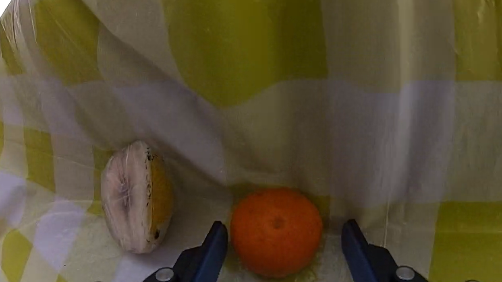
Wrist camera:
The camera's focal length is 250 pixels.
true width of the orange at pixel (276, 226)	4.4 cm
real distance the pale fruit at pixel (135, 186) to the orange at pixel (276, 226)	8.1 cm
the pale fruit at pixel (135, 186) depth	12.0 cm
